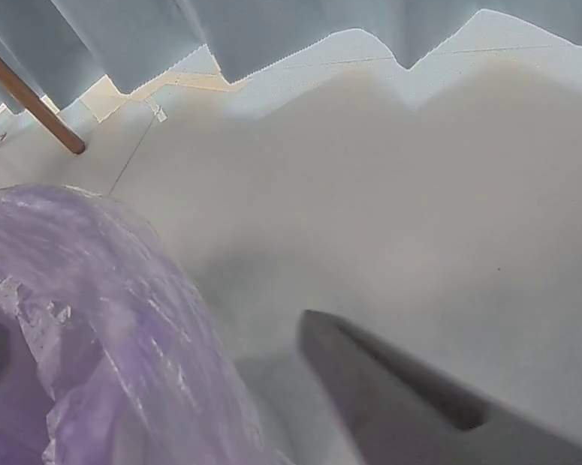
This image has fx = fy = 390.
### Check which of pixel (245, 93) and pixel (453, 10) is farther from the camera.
Pixel (245, 93) is further away.

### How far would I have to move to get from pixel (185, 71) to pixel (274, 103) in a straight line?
It comes to 0.199 m.

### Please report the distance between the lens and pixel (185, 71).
About 0.583 m from the camera.

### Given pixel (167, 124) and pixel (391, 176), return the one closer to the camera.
pixel (391, 176)

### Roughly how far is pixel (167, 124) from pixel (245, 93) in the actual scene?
It comes to 0.126 m.

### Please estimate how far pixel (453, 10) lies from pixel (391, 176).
That's roughly 0.188 m.

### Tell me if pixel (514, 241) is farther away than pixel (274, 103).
no

